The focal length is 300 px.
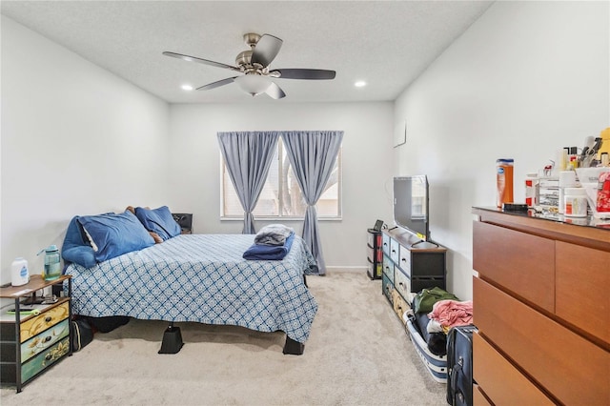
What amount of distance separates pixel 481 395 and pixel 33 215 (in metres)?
3.40

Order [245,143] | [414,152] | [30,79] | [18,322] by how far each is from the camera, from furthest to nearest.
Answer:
[245,143] > [414,152] > [30,79] > [18,322]

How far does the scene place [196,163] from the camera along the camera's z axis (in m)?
4.88

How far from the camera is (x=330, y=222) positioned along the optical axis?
4.84 m

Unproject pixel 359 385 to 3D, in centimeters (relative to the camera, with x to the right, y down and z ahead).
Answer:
(38, 126, 208)

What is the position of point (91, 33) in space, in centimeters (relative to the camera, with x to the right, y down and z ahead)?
(-183, -145, 257)

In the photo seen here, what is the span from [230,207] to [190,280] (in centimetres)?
251

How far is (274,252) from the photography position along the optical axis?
264 cm

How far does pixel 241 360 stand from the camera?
2385 mm

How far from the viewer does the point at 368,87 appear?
13.0 feet

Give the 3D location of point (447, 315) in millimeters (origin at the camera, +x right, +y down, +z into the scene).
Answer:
(1011, 801, 2133)

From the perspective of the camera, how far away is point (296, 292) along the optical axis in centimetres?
246

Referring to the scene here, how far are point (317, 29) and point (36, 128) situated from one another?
2515 millimetres

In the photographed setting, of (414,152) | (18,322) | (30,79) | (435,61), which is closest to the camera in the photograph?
(18,322)

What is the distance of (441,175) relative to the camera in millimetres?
2979

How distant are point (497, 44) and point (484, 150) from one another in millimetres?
723

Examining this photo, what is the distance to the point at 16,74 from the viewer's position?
2.38 meters

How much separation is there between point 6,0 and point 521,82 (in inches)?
138

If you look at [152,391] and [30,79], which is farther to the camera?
[30,79]

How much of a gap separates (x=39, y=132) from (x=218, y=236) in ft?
6.66

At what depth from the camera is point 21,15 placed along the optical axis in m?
2.30

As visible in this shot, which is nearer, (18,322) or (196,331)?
(18,322)
